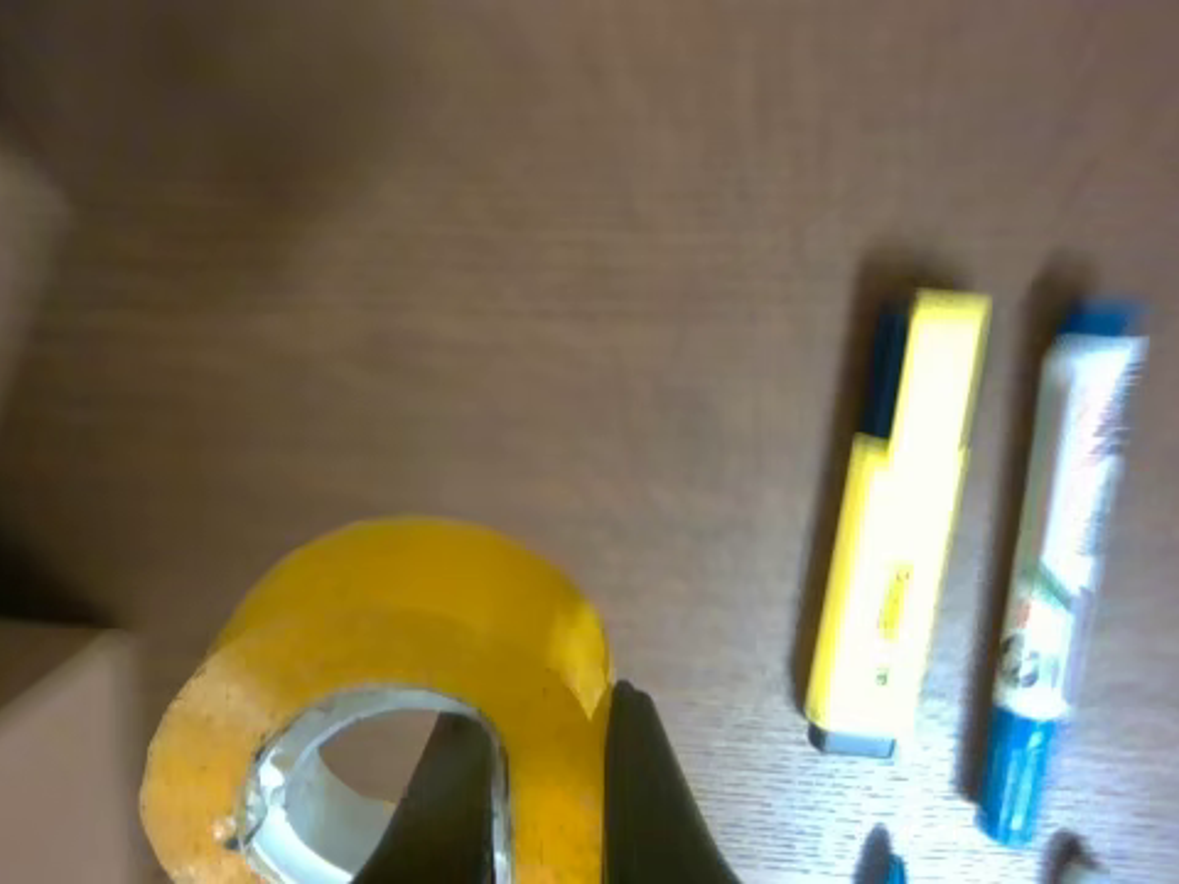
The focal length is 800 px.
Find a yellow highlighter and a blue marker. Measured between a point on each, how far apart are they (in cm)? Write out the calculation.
Yellow highlighter: at (897, 514), depth ≈ 18.8 cm
Blue marker: at (1054, 578), depth ≈ 18.9 cm
Difference across the image ≈ 4.2 cm
Depth difference = 18.9 - 18.8 = 0.1 cm
Total distance = √(difference across the image² + depth difference²) = √(4.2² + 0.1²) = 4.2 cm
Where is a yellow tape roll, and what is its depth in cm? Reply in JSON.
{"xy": [389, 651], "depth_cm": 8.6}
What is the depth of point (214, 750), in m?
0.09
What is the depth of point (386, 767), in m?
0.23
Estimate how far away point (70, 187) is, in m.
0.20
